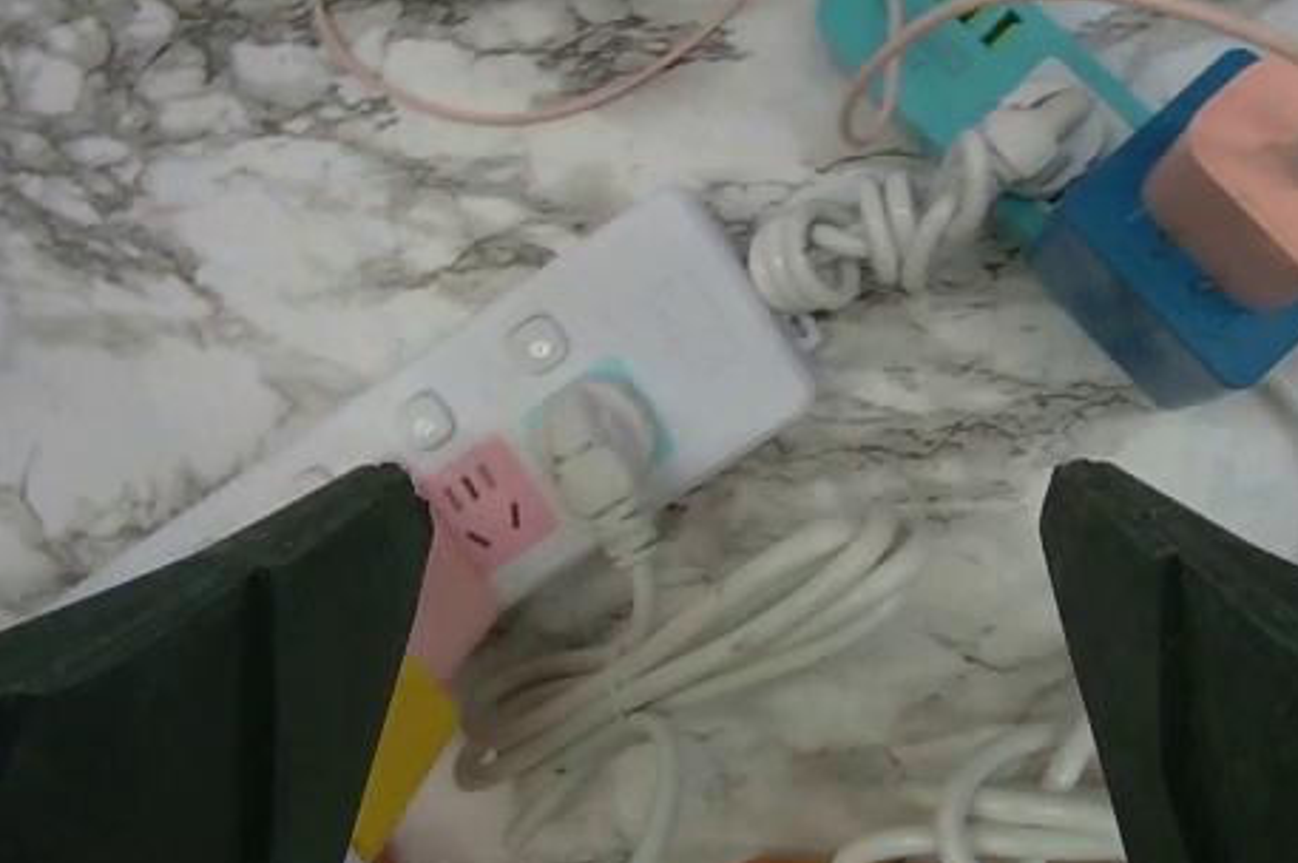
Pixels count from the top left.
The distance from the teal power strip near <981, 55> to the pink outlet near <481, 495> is 19.5 centimetres.
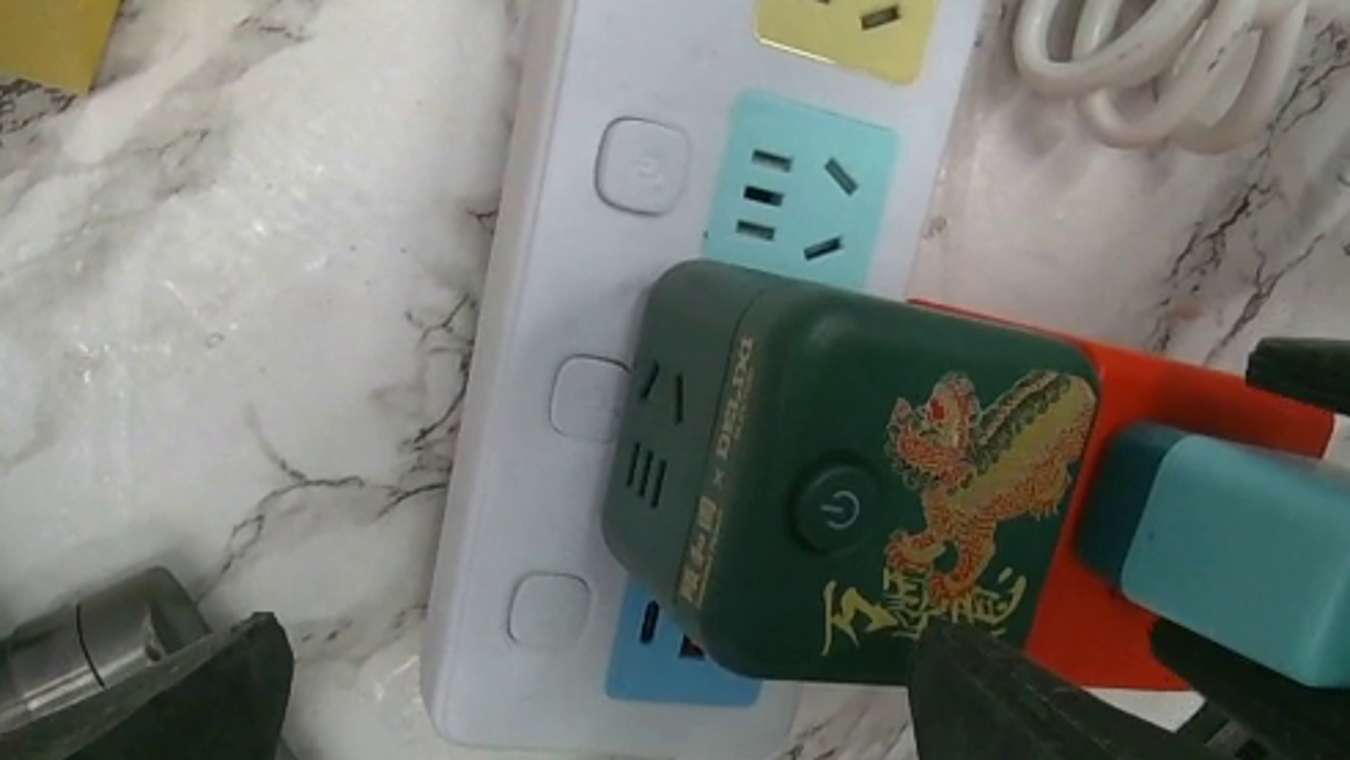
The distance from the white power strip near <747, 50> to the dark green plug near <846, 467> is 8.5 centimetres.
